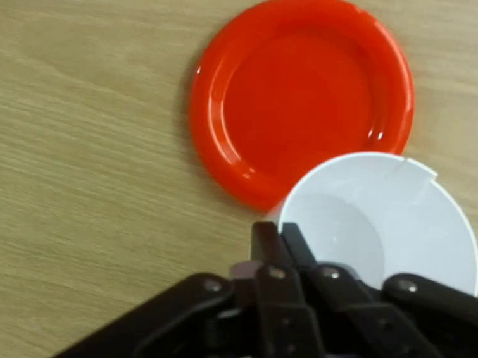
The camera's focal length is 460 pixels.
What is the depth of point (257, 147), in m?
0.300
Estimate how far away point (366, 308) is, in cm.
10.3
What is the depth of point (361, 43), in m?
0.280
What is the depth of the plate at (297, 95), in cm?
27.6
